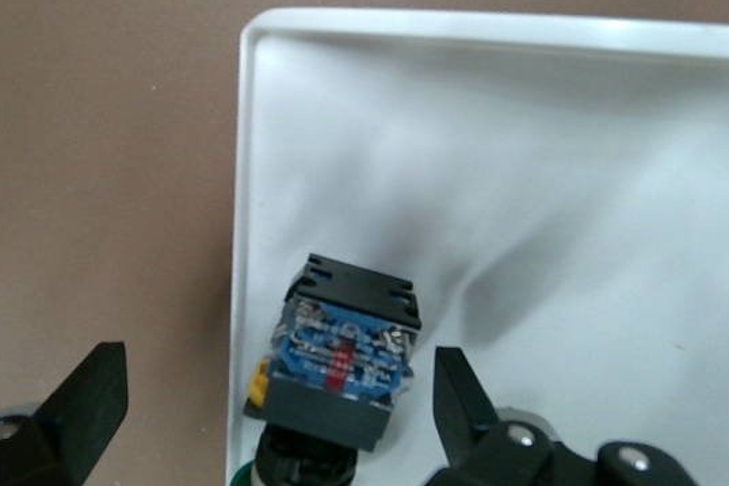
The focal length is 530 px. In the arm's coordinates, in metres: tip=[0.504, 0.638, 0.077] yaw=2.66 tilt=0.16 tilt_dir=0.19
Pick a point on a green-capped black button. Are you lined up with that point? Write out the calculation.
Green-capped black button: at (339, 354)
Where the gripper would land: (284, 359)
Gap right in the picture ≈ 0.018 m
Gap up in the picture ≈ 0.013 m
Picture right, in the arm's axes = (cos(yaw), sin(yaw)) = (cos(2.66), sin(2.66)) = (-0.886, 0.463)
Picture up, in the arm's axes = (-sin(yaw), cos(yaw)) = (-0.463, -0.886)
Move = gap right · picture right + gap up · picture up = 0.018 · (-0.886, 0.463) + 0.013 · (-0.463, -0.886) = (-0.022, -0.003) m
Target = tip + move = (0.504, 0.638) + (-0.022, -0.003) = (0.482, 0.635) m
Distance to move = √((-0.022)² + (-0.003)²) = 0.022 m
Lined up (within 0.02 m)? 0.022 ≥ 0.02, so no
